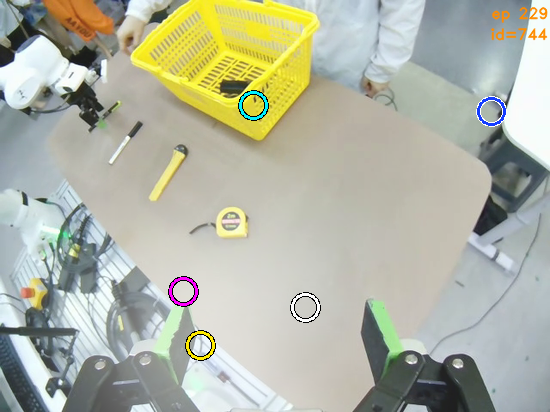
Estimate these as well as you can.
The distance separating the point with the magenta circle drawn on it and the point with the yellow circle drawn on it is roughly 18.7 centimetres.
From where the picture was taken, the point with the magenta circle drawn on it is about 58.9 centimetres away.
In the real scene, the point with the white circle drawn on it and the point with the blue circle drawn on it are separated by 180.4 centimetres, point to point.
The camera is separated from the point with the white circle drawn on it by 53.3 centimetres.
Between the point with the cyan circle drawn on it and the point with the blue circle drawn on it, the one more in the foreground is the point with the cyan circle drawn on it.
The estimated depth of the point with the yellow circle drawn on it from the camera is 68.5 centimetres.
